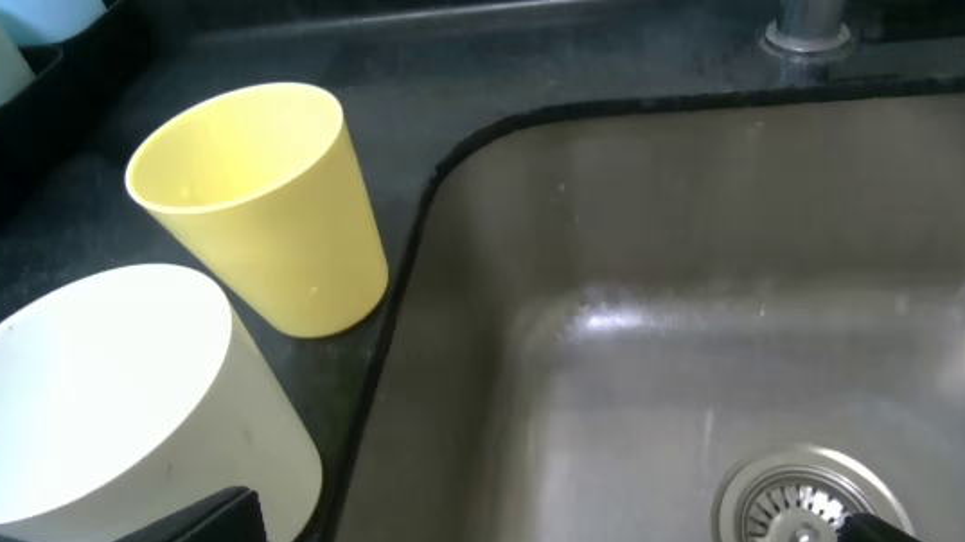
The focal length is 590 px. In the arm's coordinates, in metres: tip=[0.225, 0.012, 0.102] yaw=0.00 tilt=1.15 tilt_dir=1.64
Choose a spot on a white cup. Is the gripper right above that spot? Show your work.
White cup: at (121, 413)
Going straight down, the gripper lands: below the image
Offset right in the image ≈ -0.106 m
Offset up in the image ≈ 0.030 m
Image right, in the arm's axes = (cos(yaw), sin(yaw)) = (cos(0.00), sin(0.00)) = (1.000, 0.000)
Image up, in the arm's axes = (-sin(yaw), cos(yaw)) = (0.000, 1.000)
Move = offset right * image right + offset up * image up = -0.106 * (1.000, 0.000) + 0.030 * (0.000, 1.000) = (-0.106, 0.030) m
Goal = tip + move = (0.225, 0.012) + (-0.106, 0.030) = (0.119, 0.042) m
Length of the move = sqrt((-0.106)^2 + 0.030^2) = 0.110 m
Lined up (within 0.02 m)? 0.110 >= 0.02, so no
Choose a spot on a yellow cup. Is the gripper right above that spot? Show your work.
Yellow cup: at (261, 205)
Going straight down, the gripper lands: below the image
Offset right in the image ≈ -0.102 m
Offset up in the image ≈ 0.113 m
Image right, in the arm's axes = (cos(yaw), sin(yaw)) = (cos(0.00), sin(0.00)) = (1.000, 0.000)
Image up, in the arm's axes = (-sin(yaw), cos(yaw)) = (0.000, 1.000)
Move = offset right * image right + offset up * image up = -0.102 * (1.000, 0.000) + 0.113 * (0.000, 1.000) = (-0.102, 0.113) m
Goal = tip + move = (0.225, 0.012) + (-0.102, 0.113) = (0.123, 0.125) m
Length of the move = sqrt((-0.102)^2 + 0.113^2) = 0.152 m
Lined up (within 0.02 m)? 0.152 >= 0.02, so no
